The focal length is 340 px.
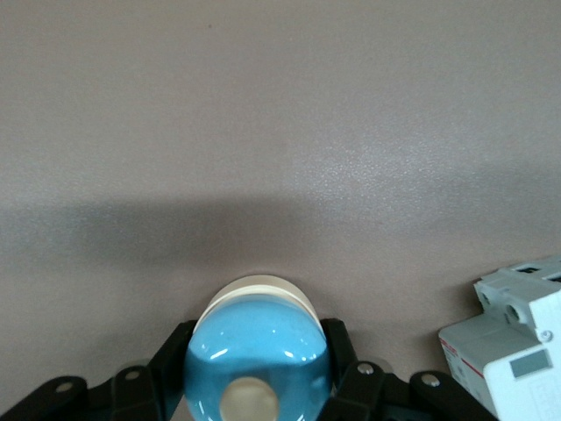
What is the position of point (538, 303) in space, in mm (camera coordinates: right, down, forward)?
(90, 32, 118)

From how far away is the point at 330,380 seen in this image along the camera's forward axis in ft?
0.407

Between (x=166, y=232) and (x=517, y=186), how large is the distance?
0.159 meters

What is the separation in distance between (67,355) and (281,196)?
120mm

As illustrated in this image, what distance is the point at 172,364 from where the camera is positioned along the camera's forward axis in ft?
0.406

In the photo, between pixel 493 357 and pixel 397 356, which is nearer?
pixel 493 357

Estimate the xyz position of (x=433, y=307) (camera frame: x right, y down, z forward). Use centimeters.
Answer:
(6.8, 4.3, 15.2)

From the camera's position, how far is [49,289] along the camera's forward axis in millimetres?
150

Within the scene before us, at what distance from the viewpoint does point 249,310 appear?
0.123 meters

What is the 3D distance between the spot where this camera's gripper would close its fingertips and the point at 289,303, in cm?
4.4

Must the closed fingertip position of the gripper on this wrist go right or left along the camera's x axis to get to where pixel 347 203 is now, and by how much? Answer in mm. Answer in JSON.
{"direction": "right", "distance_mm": 40}

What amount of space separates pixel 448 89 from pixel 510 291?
8.9 cm

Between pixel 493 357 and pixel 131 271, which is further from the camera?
pixel 131 271

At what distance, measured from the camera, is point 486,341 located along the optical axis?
0.430ft

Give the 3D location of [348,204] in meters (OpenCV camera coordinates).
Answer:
(0.029, -0.003, 0.150)

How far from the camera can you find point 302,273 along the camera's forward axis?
15.1cm

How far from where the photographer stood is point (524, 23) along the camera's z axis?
150 millimetres

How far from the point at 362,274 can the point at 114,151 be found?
0.401 ft

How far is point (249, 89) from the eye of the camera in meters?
0.148

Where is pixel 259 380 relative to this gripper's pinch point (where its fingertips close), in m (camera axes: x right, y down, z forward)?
(0.003, -0.004, -0.052)

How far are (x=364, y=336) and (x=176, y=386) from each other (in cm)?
8.1

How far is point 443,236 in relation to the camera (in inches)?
5.96

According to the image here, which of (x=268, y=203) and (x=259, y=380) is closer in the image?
(x=259, y=380)

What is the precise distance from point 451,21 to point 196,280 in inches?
6.34
